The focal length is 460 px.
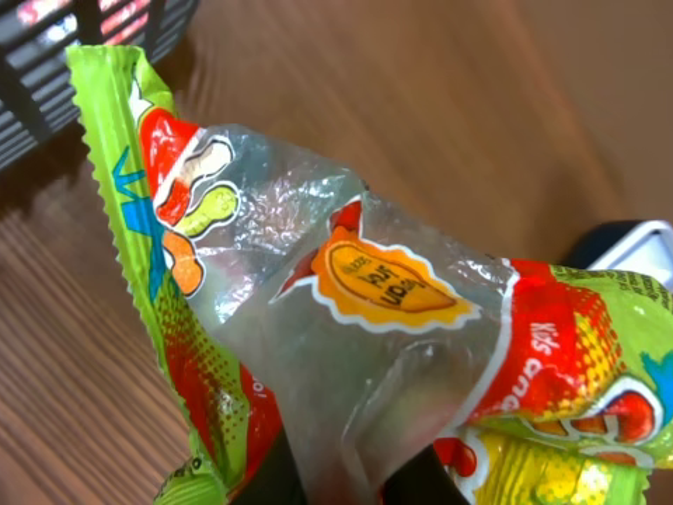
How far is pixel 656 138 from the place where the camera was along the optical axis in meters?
0.485

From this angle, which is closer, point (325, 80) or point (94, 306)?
point (94, 306)

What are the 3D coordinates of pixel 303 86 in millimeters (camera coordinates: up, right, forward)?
(145, -28, 398)

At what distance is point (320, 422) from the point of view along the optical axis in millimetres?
73

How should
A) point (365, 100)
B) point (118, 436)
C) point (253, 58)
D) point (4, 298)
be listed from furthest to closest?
point (365, 100) > point (253, 58) > point (118, 436) > point (4, 298)

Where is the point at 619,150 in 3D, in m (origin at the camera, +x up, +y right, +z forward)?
(0.120, 0.334, 0.521)

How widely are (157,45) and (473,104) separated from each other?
313 mm

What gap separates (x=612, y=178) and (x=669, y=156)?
68 millimetres

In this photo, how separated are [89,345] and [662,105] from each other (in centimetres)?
58.7

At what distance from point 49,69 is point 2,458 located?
0.263 metres

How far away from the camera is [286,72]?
1.289 ft

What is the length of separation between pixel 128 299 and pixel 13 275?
0.073 meters

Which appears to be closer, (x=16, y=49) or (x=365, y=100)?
(x=16, y=49)

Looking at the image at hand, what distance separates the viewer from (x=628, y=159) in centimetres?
51.9

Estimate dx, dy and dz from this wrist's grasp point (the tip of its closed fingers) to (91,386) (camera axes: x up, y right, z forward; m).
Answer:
(-0.062, -0.178, 0.237)

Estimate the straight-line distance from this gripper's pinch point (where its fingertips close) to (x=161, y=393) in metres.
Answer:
0.298

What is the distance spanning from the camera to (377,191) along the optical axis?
424mm

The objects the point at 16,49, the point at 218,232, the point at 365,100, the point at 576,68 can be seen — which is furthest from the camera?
the point at 576,68

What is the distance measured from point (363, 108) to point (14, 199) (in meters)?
0.283

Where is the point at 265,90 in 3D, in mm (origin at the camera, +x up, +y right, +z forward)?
(136, -59, 385)

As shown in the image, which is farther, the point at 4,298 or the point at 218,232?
the point at 4,298

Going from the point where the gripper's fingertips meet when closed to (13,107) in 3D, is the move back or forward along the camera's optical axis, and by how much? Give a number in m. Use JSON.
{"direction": "forward", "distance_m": 0.109}

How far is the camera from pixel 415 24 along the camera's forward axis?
445 millimetres

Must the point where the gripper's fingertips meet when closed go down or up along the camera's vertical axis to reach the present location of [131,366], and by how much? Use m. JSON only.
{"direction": "down", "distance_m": 0.051}

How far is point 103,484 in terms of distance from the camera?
33.3 centimetres

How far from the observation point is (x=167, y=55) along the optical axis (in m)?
0.356

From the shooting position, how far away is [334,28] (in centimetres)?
41.1
